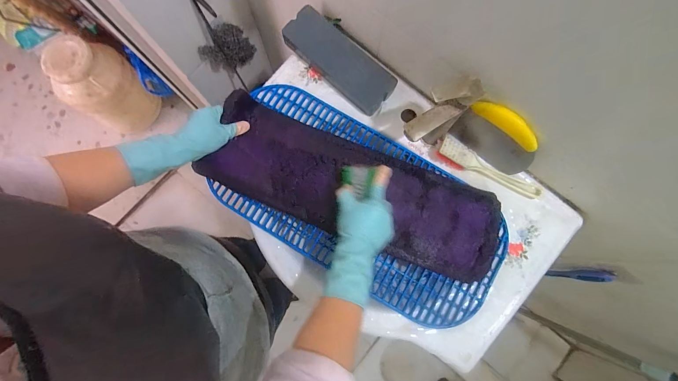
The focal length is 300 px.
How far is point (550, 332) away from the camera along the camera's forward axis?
52.14 inches

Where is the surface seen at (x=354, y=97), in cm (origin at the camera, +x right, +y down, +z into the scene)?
(3.0, -18.3, 58.5)

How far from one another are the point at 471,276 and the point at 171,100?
1.46 meters

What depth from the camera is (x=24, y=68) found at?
145.9cm

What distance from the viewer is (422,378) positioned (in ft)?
4.65

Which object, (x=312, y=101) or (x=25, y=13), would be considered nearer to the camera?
(x=312, y=101)

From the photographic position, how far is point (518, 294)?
51.4 cm

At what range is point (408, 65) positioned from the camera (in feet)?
1.79

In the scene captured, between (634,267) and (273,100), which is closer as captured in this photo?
(273,100)

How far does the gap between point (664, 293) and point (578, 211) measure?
483 millimetres

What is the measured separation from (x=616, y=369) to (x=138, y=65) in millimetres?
2084

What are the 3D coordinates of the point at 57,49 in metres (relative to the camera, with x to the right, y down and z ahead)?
(-0.965, -0.484, 1.017)

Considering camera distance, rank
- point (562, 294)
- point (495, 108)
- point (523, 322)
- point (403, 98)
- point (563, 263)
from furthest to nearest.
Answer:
point (523, 322) → point (562, 294) → point (563, 263) → point (403, 98) → point (495, 108)

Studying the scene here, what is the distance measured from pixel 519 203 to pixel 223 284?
20.41 inches

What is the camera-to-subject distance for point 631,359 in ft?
2.54

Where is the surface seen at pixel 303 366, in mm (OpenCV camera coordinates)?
(-37, 184, 310)

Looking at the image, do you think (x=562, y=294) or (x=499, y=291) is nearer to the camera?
(x=499, y=291)

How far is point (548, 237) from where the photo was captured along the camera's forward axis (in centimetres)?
52.9

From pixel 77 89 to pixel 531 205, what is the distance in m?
1.42

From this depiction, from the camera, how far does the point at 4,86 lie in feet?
4.81

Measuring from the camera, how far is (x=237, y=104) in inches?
20.58

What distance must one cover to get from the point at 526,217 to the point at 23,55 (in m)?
2.33

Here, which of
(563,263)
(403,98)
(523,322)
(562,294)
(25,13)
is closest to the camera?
(403,98)
